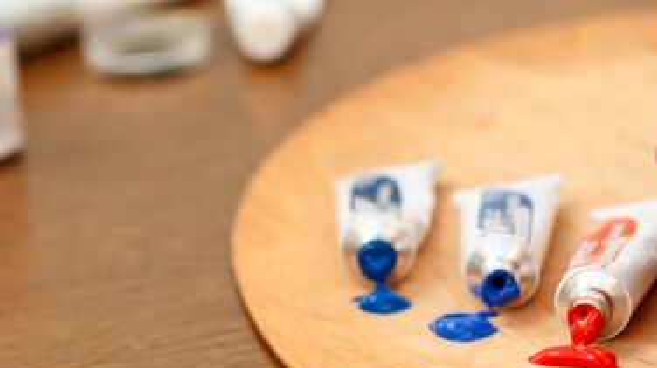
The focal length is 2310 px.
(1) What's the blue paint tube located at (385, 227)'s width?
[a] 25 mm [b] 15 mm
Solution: a
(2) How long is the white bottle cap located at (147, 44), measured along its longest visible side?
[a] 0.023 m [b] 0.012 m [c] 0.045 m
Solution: c
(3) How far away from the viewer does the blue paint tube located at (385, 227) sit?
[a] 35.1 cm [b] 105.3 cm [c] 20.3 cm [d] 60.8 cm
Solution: d
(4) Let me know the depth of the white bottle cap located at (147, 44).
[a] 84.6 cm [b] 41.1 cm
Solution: a
